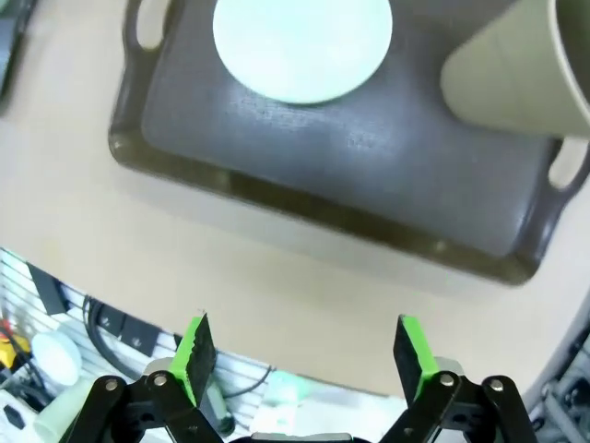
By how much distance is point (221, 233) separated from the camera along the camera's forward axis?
278 mm

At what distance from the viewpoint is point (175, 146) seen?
0.840 ft

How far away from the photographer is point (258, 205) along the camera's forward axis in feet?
0.812

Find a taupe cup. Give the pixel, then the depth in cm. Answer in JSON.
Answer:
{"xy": [511, 75], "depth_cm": 12.3}

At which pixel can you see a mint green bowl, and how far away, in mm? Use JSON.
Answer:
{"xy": [303, 45], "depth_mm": 190}

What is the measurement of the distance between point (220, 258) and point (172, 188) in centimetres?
7.3

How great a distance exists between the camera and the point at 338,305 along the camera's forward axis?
0.953 ft

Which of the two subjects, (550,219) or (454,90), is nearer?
(454,90)

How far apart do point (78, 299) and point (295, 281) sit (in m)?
0.424

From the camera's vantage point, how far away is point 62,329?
1.631ft

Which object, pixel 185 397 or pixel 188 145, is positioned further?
pixel 188 145

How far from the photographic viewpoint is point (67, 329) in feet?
1.627

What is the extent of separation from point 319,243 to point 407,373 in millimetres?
172

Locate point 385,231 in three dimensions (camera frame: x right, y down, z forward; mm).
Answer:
(67, 1, 256)

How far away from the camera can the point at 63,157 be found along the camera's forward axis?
0.875 feet

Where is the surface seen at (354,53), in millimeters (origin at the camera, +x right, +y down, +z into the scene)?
(34, -108, 185)

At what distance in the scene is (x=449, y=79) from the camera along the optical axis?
0.690 feet

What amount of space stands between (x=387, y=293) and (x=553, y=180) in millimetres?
191

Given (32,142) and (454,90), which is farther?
(32,142)
